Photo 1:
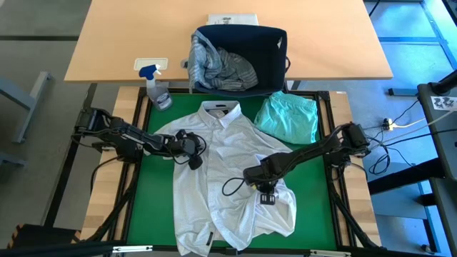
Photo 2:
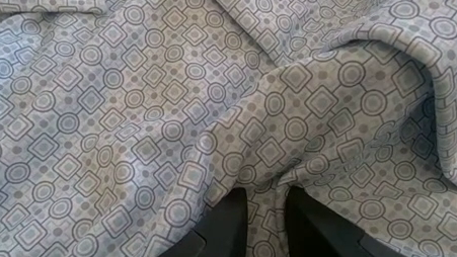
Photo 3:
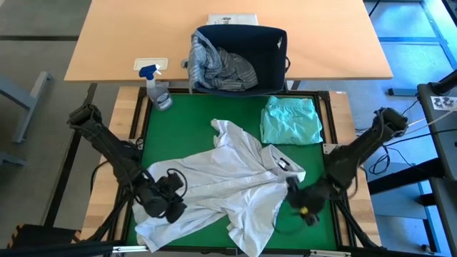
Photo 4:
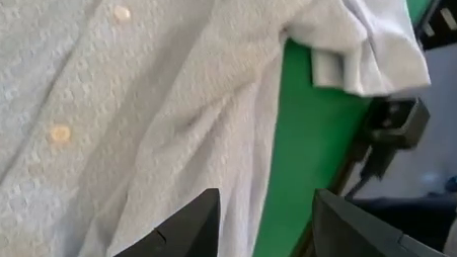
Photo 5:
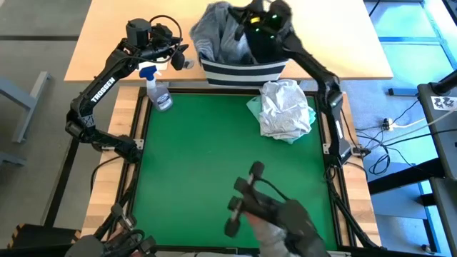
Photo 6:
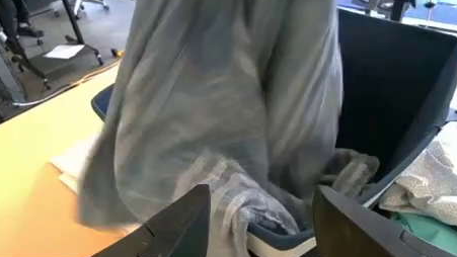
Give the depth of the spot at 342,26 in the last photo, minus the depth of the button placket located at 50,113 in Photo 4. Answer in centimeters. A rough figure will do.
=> 30 cm
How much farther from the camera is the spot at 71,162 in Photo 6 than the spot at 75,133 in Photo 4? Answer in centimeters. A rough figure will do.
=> 43 cm
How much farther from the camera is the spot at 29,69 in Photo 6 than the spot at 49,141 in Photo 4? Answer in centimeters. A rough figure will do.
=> 233 cm
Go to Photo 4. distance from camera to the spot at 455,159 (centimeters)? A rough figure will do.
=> approx. 172 cm
